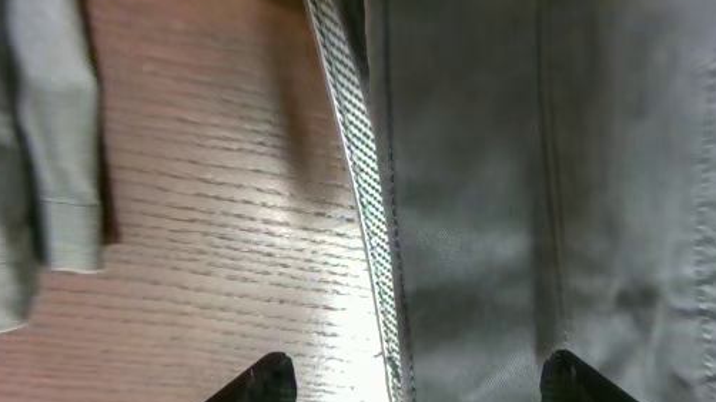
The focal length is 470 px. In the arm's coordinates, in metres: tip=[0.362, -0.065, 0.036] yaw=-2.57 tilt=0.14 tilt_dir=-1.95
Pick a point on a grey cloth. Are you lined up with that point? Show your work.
Grey cloth: at (27, 83)
Spot straight below the gripper: (401, 275)
Gap right in the picture ~ -0.085 m
Gap up in the picture ~ 0.055 m
Picture right, in the arm's axes = (cos(yaw), sin(yaw)) = (cos(-2.57), sin(-2.57)) = (-0.841, -0.541)
Picture up, in the arm's axes = (-sin(yaw), cos(yaw)) = (0.541, -0.841)
Move = gap right * picture right + gap up * picture up = -0.085 * (-0.841, -0.541) + 0.055 * (0.541, -0.841) = (0.101, 0.000) m
Target = tip + move = (0.362, -0.065) + (0.101, 0.000) = (0.463, -0.065) m
Distance to move = sqrt(0.101**2 + 0.000**2) = 0.101 m
Lined up (within 0.02 m)? 0.101 >= 0.02, so no
